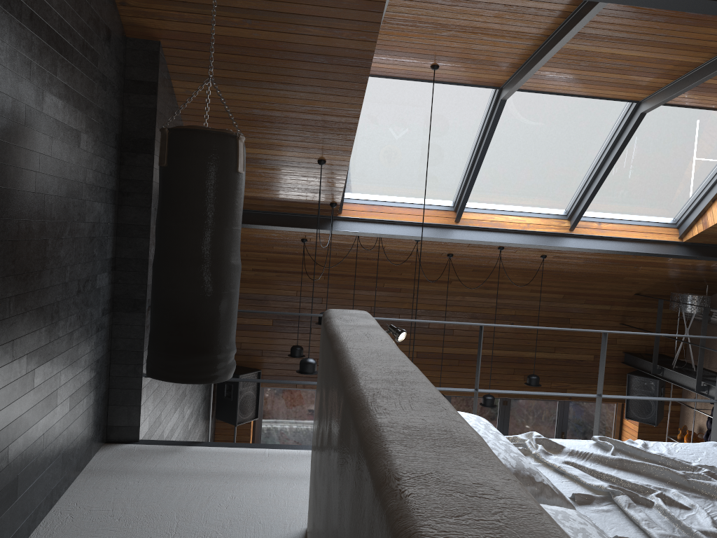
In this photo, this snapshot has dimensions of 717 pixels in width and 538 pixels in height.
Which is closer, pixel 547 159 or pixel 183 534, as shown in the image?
pixel 183 534

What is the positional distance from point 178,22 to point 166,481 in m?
2.74

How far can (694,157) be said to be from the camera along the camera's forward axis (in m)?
6.36

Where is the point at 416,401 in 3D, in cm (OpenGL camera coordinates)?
(13, -30, -139)

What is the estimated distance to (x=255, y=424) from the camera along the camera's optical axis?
9339 mm

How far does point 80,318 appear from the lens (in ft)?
11.1

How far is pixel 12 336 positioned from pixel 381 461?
6.76ft

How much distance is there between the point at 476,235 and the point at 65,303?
15.2ft

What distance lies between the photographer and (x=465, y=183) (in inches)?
255

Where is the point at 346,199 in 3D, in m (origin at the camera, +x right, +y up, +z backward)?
(-0.13, 0.74, -6.71)

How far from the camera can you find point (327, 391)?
2.21 m

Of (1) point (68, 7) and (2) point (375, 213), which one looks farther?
(2) point (375, 213)

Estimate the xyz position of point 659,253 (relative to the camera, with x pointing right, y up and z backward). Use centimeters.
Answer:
(337, 16, -696)

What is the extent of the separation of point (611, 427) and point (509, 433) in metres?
1.69

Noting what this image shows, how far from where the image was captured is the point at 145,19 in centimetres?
381

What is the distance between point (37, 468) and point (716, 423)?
14.9ft

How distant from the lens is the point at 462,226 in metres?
6.79

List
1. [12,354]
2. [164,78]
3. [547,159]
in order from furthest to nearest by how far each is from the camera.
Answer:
1. [547,159]
2. [164,78]
3. [12,354]

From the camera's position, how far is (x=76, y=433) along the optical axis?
3446 mm

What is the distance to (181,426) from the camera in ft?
19.2

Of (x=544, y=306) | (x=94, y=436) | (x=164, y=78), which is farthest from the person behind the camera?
(x=544, y=306)

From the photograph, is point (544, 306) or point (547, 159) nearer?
point (547, 159)

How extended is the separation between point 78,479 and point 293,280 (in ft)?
17.4
